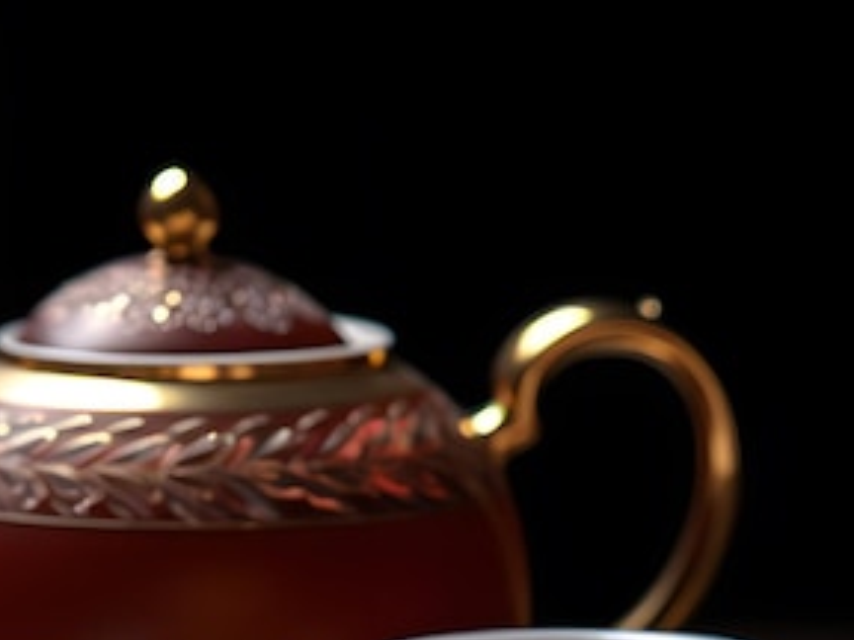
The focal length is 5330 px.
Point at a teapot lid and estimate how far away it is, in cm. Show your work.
Position in the image: (182, 300)
Opposite edges: (4, 327), (386, 333)
Size in the image = √((386 - 4)² + (333 - 327)²) = 382 px
Actual size ≈ 8.7 cm
Distance = focal length · actual size / size in the image = 5330 · 8.7 / 382 = 121.4 cm
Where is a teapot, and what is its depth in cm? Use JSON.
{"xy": [188, 487], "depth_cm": 117.3}
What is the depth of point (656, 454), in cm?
157.8
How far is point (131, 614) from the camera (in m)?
1.170
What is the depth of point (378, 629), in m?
1.185
